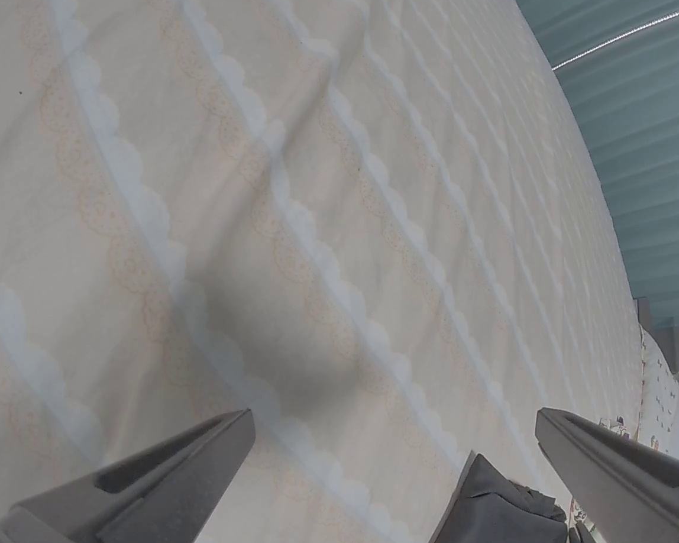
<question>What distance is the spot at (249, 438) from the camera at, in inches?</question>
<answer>3.7</answer>
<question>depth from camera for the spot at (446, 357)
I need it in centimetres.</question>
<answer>22.0</answer>
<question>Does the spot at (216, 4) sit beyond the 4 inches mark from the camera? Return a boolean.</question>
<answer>true</answer>
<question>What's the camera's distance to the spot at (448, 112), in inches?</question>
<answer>11.0</answer>
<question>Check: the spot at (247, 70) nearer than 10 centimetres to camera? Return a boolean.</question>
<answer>false</answer>
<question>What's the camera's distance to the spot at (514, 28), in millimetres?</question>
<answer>594</answer>
